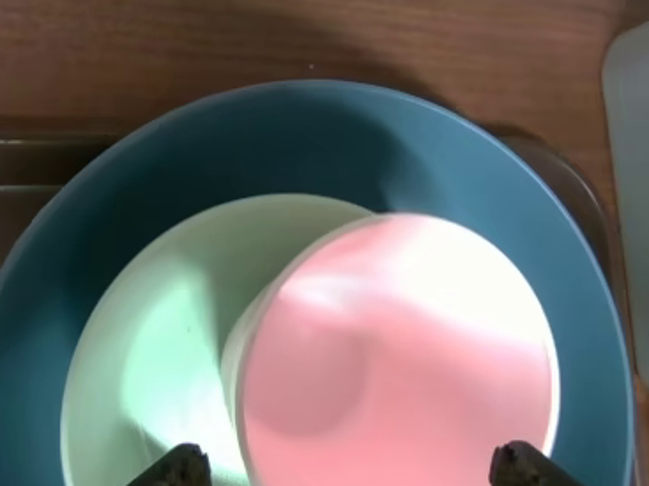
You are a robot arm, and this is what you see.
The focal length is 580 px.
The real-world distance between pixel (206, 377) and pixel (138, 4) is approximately 5.2 inches.
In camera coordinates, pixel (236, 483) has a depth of 7.4 inches.
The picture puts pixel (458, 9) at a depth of 9.9 inches.
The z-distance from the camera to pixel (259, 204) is 6.2 inches.
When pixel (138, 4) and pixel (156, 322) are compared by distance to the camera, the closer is pixel (156, 322).
